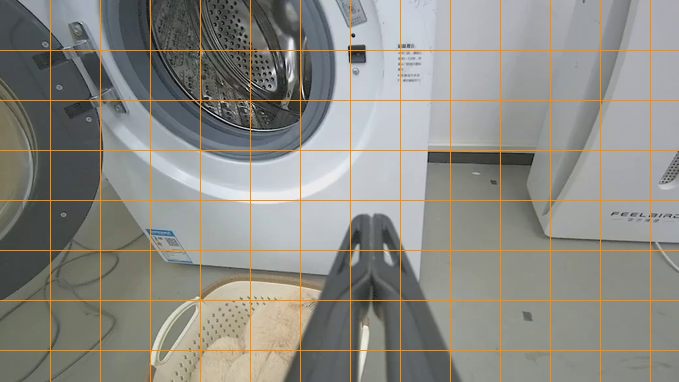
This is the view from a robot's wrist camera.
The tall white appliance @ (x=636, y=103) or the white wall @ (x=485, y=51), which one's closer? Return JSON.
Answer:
{"result": "tall white appliance"}
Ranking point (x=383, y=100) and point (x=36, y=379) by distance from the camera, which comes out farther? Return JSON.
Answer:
{"result": "point (x=36, y=379)"}
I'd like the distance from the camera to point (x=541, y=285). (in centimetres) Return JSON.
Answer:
{"result_cm": 65.4}
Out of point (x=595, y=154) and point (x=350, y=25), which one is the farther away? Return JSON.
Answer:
{"result": "point (x=595, y=154)"}
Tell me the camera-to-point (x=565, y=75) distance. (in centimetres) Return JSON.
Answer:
{"result_cm": 63.8}
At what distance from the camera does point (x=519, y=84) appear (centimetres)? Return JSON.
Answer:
{"result_cm": 84.6}
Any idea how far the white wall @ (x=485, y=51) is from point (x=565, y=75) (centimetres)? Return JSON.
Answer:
{"result_cm": 23.5}
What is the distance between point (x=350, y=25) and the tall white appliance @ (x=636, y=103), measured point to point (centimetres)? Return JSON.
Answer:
{"result_cm": 49.6}
